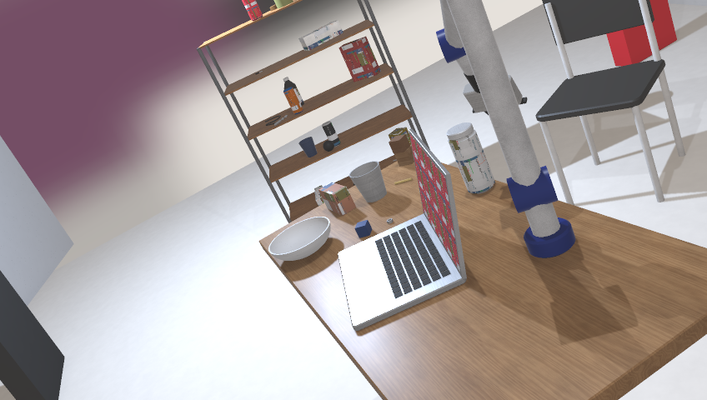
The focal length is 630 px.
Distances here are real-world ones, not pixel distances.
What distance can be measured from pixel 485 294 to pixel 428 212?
12.40 inches

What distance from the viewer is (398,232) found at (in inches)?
54.72

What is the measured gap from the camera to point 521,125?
1.011 metres

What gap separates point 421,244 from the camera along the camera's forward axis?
4.239ft

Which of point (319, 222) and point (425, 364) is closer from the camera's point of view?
point (425, 364)

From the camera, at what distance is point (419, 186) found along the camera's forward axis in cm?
137.8

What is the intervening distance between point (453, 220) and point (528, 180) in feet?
0.461

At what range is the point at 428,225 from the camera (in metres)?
1.357

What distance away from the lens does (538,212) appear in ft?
3.485

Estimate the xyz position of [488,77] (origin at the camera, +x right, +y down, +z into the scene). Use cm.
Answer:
(20.9, -19.0, 97.6)

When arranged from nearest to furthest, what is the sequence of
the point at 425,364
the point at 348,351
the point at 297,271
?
1. the point at 425,364
2. the point at 348,351
3. the point at 297,271

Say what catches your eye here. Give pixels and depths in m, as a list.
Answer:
- block (363,228): 1.463 m
- cube (399,143): 1.742 m
- laptop (407,252): 1.292 m
- jar (470,158): 1.376 m

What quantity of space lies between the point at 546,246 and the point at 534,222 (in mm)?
45

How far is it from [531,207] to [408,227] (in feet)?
1.238

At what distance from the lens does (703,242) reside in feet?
7.317

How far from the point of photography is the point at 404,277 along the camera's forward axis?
120.4 cm

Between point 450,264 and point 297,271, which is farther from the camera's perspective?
point 297,271

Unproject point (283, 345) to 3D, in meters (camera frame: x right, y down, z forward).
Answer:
(-0.314, 0.649, 2.820)
